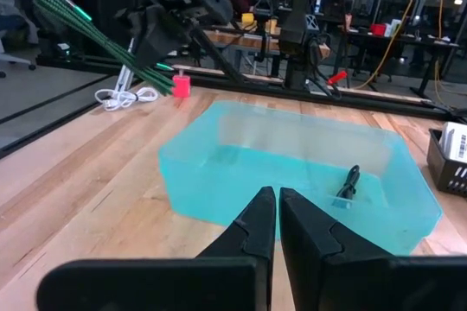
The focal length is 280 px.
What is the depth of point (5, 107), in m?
2.328
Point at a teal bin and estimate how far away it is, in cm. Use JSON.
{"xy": [250, 147], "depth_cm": 43.5}
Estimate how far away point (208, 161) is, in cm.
38.6
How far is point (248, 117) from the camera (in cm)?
42.0
